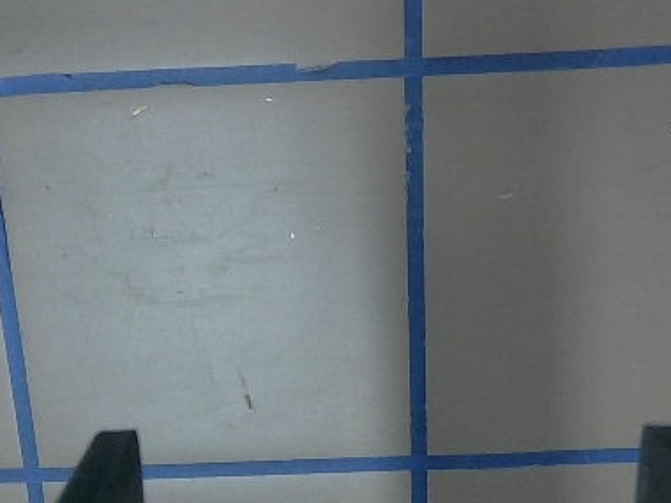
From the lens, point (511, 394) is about 0.50m away.
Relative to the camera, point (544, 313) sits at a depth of 0.48m.
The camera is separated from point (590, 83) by 0.45m.
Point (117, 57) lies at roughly 0.45m from the camera.
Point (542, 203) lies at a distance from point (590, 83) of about 0.07m.
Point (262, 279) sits 0.48m from the camera.
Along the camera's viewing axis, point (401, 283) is 0.48m out.
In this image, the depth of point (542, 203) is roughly 0.47m.
